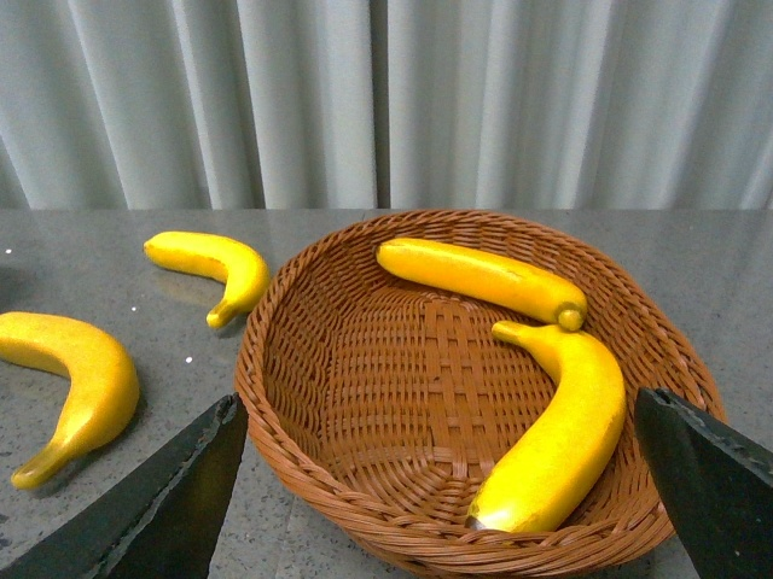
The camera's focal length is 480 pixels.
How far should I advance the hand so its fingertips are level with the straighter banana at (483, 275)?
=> roughly 265 mm
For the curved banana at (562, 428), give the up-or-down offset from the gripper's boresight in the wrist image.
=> down by 110 mm
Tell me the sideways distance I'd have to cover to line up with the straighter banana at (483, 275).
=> right by 68 mm
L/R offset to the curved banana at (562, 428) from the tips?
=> right by 80 mm
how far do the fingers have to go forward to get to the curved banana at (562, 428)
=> roughly 100 mm
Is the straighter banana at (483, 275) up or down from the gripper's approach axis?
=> down
